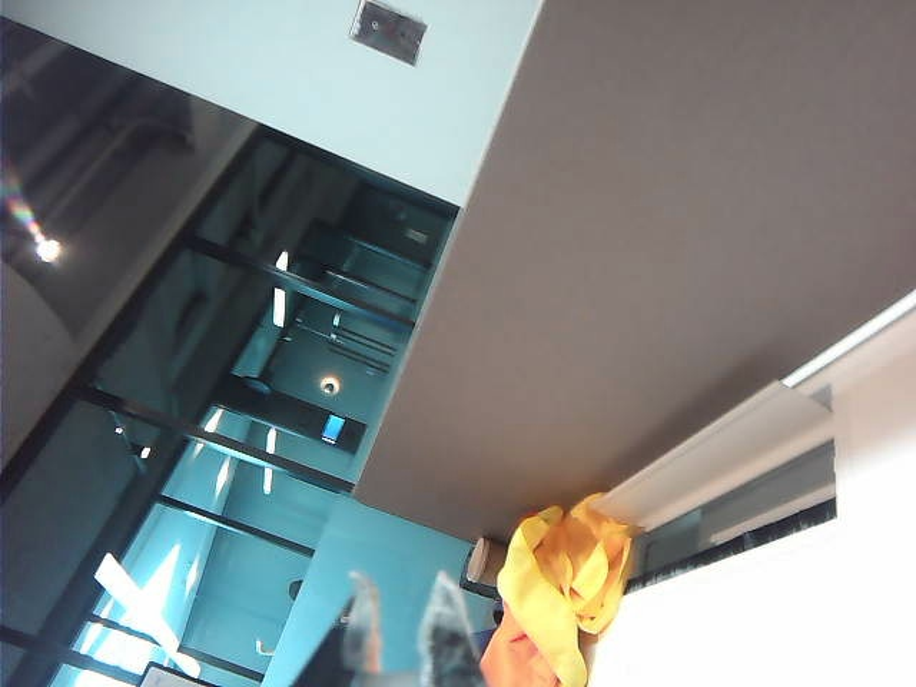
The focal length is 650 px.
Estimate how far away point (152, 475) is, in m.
4.796
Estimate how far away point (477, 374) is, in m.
0.706
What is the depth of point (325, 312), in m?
5.920
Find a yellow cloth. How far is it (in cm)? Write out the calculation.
Position in the image: (561, 583)
Edges: (538, 649), (591, 495)
Apparent span = sqrt((591 - 538)^2 + (649 - 495)^2) = 163 px
Real span: about 19.7 cm
Distance from the camera = focal length * real span / apparent span = 650 * 19.7 / 163 = 78.6 cm
